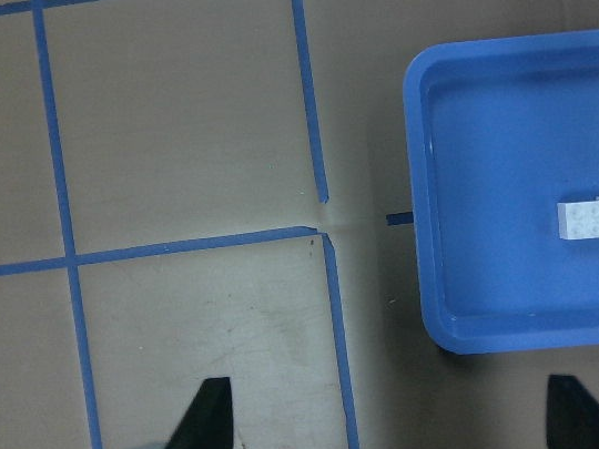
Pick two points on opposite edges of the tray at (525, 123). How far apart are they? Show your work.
Physical span ≈ 26.3 cm
Edge pixels: (551, 35), (577, 344)
Span in pixels = √((577 - 551)² + (344 - 35)²) = 310 px
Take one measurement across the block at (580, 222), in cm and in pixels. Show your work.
Physical span ≈ 3.2 cm
Edge pixels: (579, 202), (582, 238)
Span in pixels = √((582 - 579)² + (238 - 202)²) = 36 px
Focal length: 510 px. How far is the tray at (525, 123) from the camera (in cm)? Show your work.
Depth = focal length × physical span / span in pixels = 510 × 26.3 / 310 = 43.3 cm
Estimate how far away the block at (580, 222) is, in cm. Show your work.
Depth = focal length × physical span / span in pixels = 510 × 3.2 / 36 = 45.3 cm
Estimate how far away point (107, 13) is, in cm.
47.0
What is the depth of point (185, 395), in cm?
47.7
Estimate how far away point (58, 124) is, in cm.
47.4
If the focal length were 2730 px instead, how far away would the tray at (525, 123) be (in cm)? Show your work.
Depth = focal length × physical span / span in pixels = 2730 × 26.3 / 310 = 231.6 cm
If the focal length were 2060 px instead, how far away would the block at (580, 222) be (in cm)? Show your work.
Depth = focal length × physical span / span in pixels = 2060 × 3.2 / 36 = 183.1 cm
